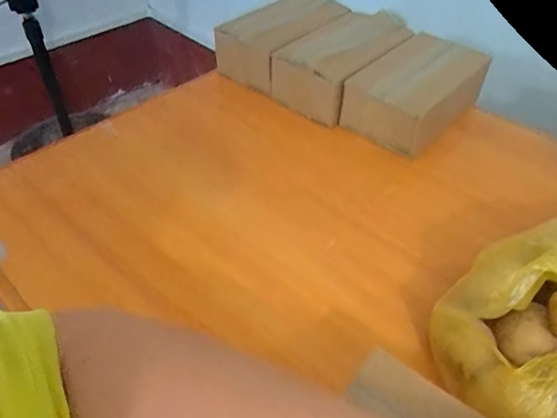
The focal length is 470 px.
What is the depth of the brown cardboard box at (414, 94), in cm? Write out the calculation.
Endpoints: (355, 73), (462, 112)
Physical size ≈ 15.5 cm
Apparent size = √((462 - 355)² + (112 - 73)²) = 114 px
Distance from the camera = focal length × physical size / apparent size = 470 × 15.5 / 114 = 63.9 cm
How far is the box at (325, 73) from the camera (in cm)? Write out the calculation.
Endpoints: (386, 12), (299, 114)
Physical size ≈ 19.6 cm
Apparent size = √((386 - 299)² + (114 - 12)²) = 134 px
Distance from the camera = focal length × physical size / apparent size = 470 × 19.6 / 134 = 68.7 cm
